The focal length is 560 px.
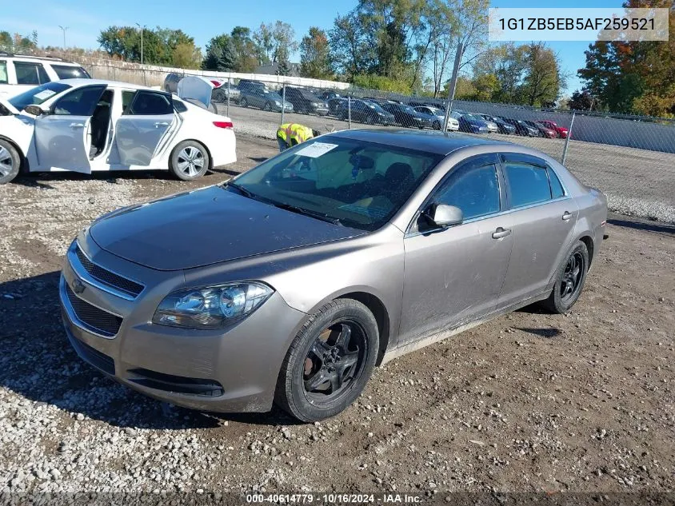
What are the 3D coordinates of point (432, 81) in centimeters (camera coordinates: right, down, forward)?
(1207, -2189, 7180)

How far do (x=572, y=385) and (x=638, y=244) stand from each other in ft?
18.0

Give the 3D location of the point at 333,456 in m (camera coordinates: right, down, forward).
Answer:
(-0.02, 1.09, 3.02)

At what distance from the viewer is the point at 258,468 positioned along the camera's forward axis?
113 inches

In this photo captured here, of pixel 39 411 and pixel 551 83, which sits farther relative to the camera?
pixel 551 83

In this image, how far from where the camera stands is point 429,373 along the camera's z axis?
13.3 ft

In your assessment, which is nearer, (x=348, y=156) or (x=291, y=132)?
(x=348, y=156)

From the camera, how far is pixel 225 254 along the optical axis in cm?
301

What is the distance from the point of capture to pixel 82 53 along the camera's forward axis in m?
56.8

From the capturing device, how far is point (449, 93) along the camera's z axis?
16.3 meters

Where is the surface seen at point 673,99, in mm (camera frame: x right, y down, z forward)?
(29128, -13332, 48948)

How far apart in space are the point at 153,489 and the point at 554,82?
66096 mm

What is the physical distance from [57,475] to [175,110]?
779 centimetres

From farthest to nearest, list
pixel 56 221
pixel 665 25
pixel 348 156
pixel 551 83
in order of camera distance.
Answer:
pixel 551 83, pixel 665 25, pixel 56 221, pixel 348 156

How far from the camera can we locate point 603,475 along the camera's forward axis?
3.11m

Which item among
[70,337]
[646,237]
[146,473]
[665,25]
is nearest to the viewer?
[146,473]

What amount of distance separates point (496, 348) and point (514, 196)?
1240 mm

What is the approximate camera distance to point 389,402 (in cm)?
361

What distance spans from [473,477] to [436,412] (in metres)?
0.62

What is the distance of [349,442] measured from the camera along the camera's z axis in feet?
10.4

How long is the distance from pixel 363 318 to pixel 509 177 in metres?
1.96

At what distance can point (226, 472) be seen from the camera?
2.80 metres

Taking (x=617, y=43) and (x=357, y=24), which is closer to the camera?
(x=617, y=43)
